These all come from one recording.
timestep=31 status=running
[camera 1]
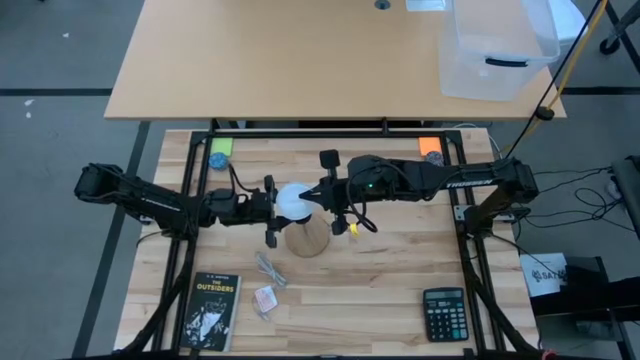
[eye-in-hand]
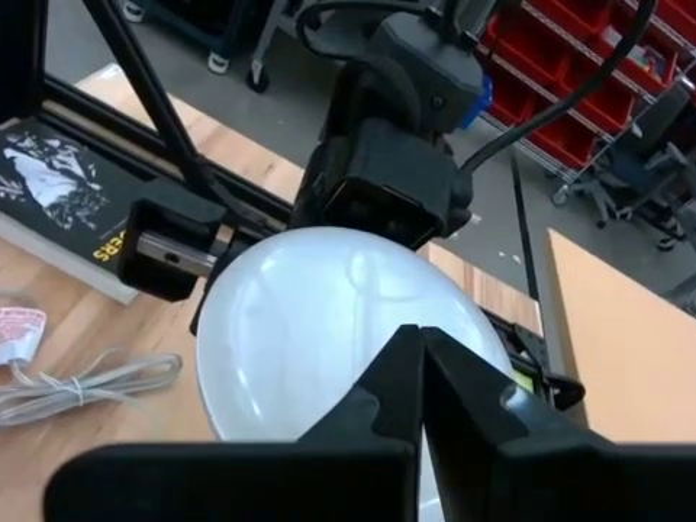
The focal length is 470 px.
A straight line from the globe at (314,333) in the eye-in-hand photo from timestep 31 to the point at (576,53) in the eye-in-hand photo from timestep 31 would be 10.2ft long.
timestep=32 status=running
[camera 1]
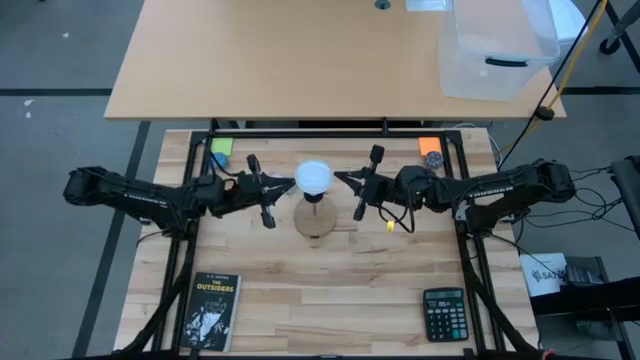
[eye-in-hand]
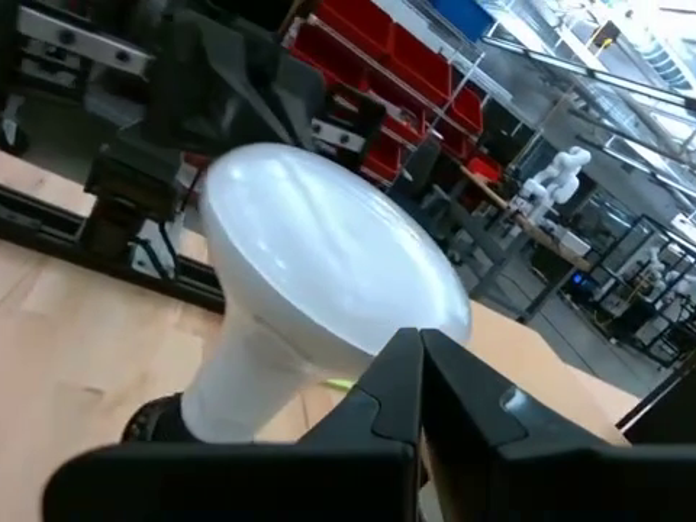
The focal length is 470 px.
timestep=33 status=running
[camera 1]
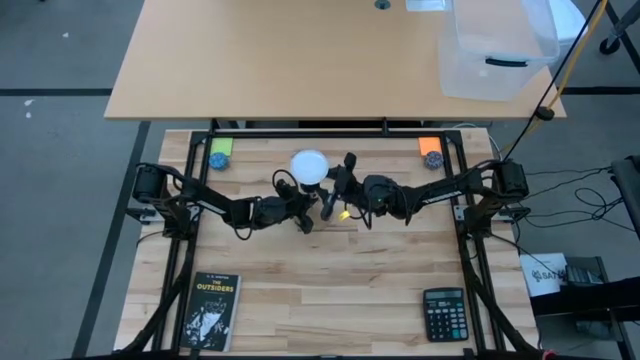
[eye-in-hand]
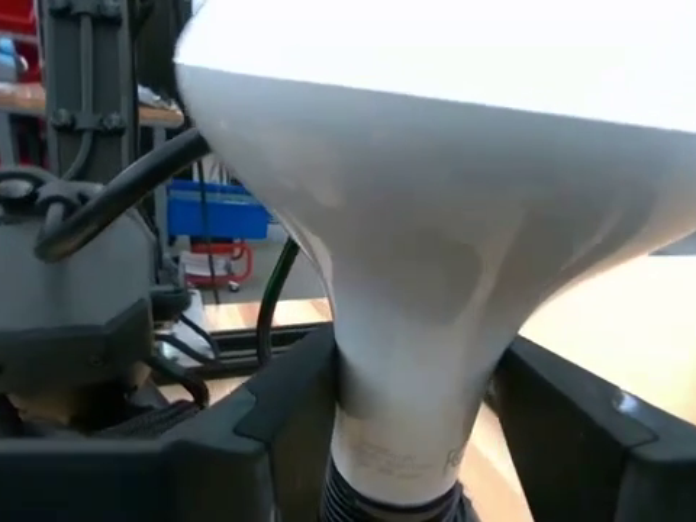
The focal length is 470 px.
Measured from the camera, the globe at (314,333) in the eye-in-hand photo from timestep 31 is 0.4ft away.
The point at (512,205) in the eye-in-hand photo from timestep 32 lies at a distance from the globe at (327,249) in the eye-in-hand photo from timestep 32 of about 10.3ft.
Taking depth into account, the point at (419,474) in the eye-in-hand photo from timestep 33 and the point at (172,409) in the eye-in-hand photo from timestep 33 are 0.5ft apart.
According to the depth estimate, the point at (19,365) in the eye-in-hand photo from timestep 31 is 1.2ft from the camera.
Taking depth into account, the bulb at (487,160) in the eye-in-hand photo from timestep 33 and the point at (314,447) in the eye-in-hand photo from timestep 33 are 0.2ft apart.
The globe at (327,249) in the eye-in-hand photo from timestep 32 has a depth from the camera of 0.4ft.
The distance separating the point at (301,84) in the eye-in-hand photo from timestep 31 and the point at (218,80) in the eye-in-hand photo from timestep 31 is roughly 1.6ft.
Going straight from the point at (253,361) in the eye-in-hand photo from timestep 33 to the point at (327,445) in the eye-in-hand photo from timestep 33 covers 1.5ft.
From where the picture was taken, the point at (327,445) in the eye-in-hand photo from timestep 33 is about 0.3ft away.
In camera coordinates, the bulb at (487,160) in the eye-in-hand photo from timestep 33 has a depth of 0.2ft.
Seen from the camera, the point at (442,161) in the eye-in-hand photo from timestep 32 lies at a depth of 12.6ft.
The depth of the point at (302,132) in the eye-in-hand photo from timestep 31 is 7.0ft.
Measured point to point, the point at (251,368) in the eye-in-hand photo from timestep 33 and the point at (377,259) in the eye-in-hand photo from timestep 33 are 1.6ft apart.
